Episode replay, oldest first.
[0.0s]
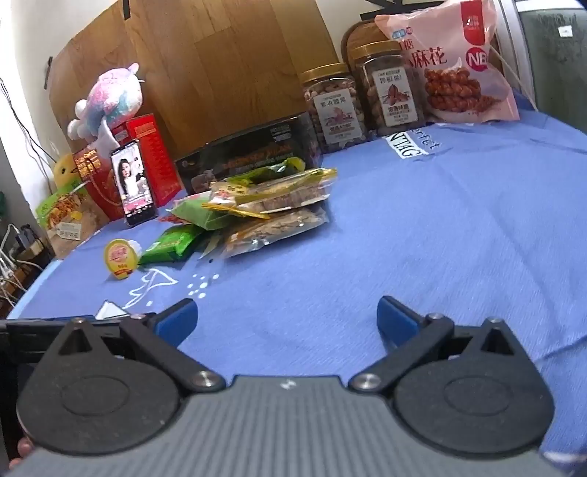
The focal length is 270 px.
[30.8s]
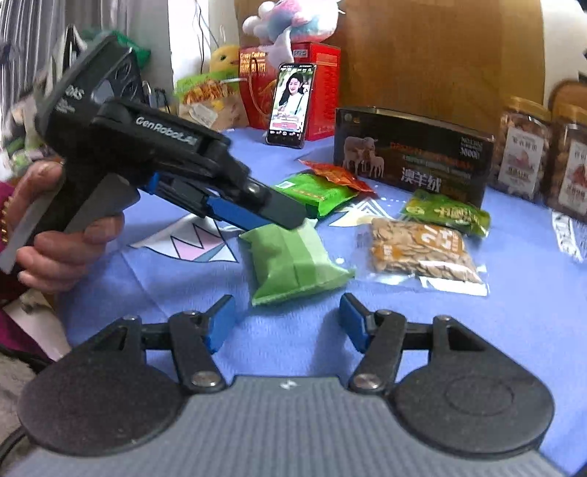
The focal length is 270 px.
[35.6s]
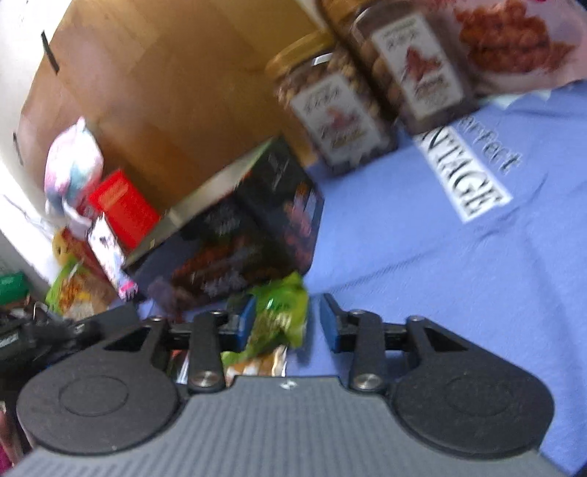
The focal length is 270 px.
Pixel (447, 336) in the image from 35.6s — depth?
0.07 metres.

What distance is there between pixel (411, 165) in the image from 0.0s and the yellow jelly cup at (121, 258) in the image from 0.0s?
0.35 metres.

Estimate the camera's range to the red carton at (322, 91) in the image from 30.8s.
0.47 metres.

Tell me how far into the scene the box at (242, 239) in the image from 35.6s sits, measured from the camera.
0.19 metres.

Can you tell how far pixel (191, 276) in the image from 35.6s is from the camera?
0.23 metres.

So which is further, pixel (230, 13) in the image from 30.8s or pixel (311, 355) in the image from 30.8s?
Pixel (230, 13) in the image from 30.8s.

